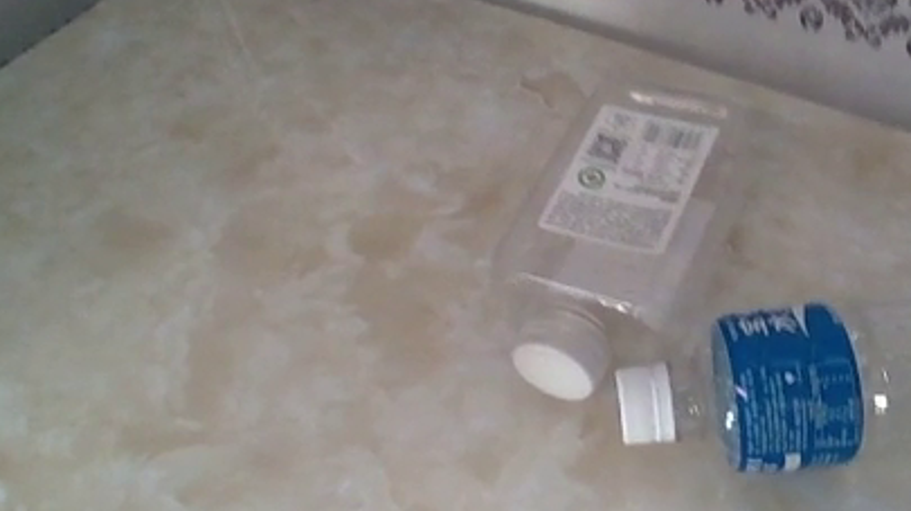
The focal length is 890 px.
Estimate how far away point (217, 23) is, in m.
0.620
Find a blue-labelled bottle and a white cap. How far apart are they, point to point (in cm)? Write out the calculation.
Blue-labelled bottle: pixel (799, 386), depth ≈ 32.2 cm
White cap: pixel (644, 386), depth ≈ 34.6 cm
Difference across the image ≈ 5.5 cm
Depth difference = 34.6 − 32.2 = 2.4 cm
Total distance = √(difference across the image² + depth difference²) = √(5.5² + 2.4²) = 6.0 cm
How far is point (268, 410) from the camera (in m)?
0.409
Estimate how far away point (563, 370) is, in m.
0.364
